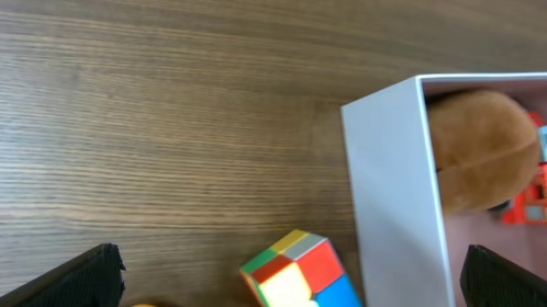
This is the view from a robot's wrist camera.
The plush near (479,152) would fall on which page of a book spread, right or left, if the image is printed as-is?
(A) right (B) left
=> A
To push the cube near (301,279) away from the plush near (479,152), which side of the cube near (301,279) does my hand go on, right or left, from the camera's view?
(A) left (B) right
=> B
